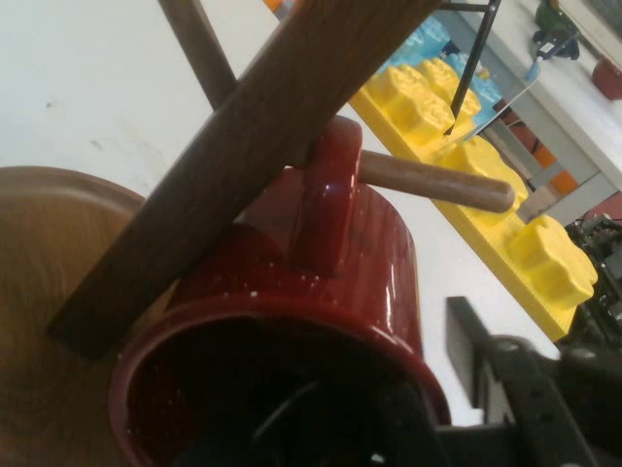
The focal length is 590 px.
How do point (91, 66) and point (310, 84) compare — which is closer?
point (310, 84)

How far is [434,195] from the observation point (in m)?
0.167

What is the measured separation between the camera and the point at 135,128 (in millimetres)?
337

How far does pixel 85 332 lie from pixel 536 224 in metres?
0.717

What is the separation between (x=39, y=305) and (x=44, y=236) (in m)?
0.031

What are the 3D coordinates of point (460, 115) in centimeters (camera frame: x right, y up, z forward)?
(23.2, 18.5, 92.8)

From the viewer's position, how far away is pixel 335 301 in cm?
14.8

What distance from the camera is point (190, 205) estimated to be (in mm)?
173

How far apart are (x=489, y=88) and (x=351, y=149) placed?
98.5cm

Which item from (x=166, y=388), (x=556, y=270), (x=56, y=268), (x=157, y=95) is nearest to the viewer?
(x=166, y=388)

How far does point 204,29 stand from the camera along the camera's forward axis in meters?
0.151

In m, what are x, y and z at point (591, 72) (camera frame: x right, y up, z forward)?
(0.763, 0.439, 1.624)

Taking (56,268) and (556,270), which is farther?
(556,270)

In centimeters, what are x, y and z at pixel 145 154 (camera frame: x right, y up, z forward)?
(-9.3, 4.4, 32.9)

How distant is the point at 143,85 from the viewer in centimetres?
36.4

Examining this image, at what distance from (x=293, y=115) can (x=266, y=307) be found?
5.0 centimetres

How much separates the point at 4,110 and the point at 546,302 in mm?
686

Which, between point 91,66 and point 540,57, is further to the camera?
point 540,57

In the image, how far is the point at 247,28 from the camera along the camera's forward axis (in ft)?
1.622

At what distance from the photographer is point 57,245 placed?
0.242 meters

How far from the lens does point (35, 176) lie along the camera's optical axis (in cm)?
24.7

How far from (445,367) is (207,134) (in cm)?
28.1

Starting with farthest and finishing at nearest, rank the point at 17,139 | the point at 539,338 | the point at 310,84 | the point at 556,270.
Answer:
the point at 556,270, the point at 539,338, the point at 17,139, the point at 310,84
